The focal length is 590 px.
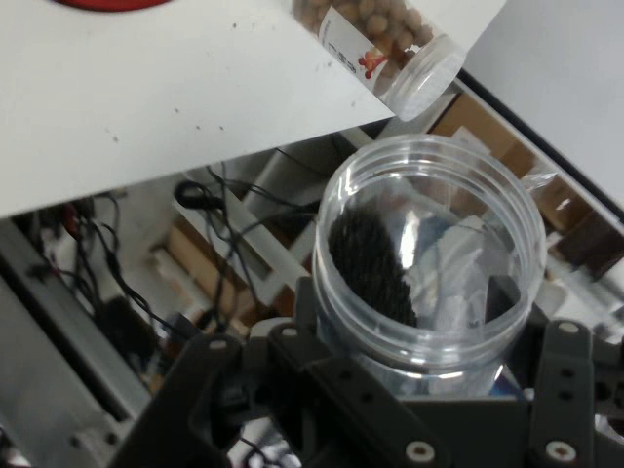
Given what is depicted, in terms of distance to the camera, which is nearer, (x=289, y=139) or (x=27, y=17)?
(x=27, y=17)

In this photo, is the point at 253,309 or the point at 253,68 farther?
the point at 253,309

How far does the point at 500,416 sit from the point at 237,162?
5.539ft

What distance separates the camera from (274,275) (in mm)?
1610

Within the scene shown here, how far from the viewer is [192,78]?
422 millimetres

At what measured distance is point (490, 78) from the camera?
1.208 meters

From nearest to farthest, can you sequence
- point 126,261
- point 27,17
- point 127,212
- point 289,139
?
point 27,17
point 289,139
point 127,212
point 126,261

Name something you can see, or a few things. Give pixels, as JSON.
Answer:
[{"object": "jar", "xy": [429, 264]}]

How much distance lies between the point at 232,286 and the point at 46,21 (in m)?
1.527

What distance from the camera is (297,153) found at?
1.565 meters

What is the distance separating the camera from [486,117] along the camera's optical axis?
1407 mm

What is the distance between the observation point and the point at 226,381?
0.445ft

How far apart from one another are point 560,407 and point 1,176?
345mm

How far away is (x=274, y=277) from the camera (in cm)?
161.0

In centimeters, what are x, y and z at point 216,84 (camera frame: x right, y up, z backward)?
(-7.3, 11.3, -45.0)

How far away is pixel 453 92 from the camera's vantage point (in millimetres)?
1414

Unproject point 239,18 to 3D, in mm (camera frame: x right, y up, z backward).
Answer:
(-51, 149, -409)

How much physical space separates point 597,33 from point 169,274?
1.419 m
